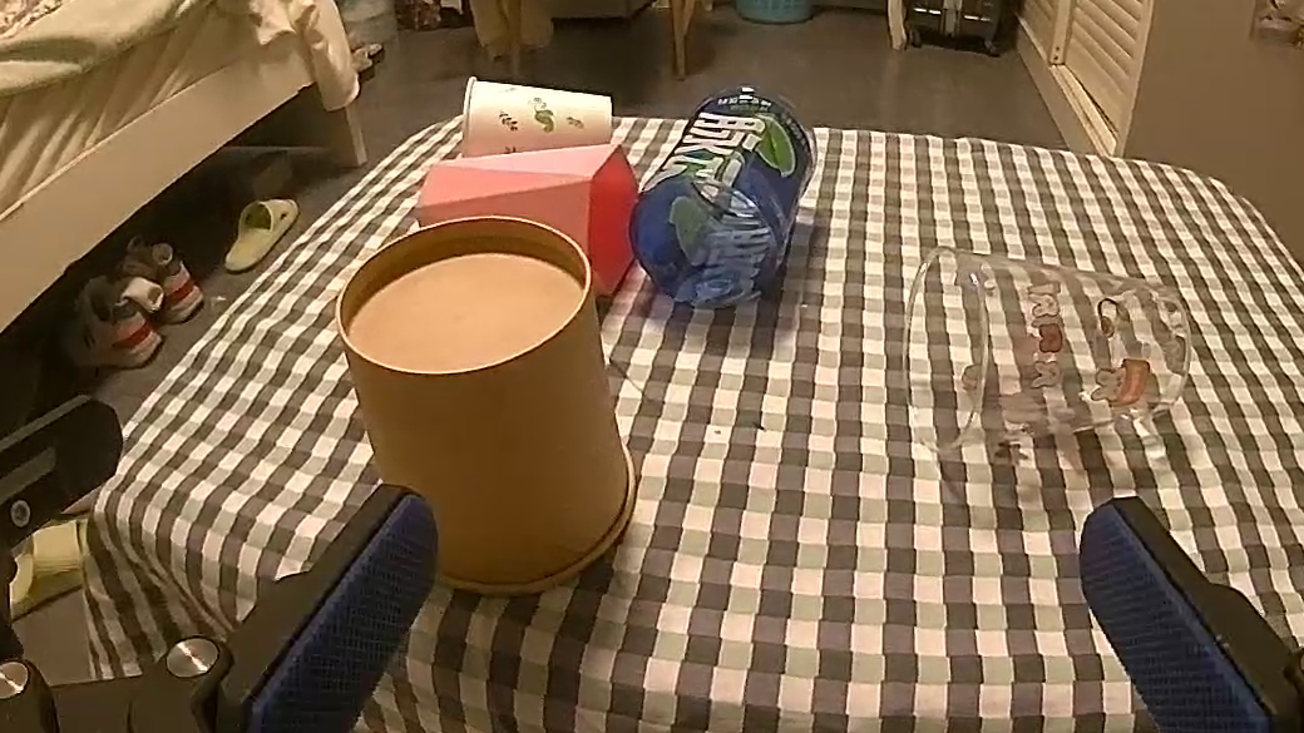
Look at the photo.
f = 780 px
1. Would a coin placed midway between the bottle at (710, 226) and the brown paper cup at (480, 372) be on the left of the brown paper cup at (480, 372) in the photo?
No.
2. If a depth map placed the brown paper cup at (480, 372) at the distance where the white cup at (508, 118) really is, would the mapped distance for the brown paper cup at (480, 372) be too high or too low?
Too high.
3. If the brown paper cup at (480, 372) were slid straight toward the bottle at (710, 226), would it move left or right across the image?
Right.
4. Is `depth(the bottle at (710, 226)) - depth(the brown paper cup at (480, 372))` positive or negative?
Positive.
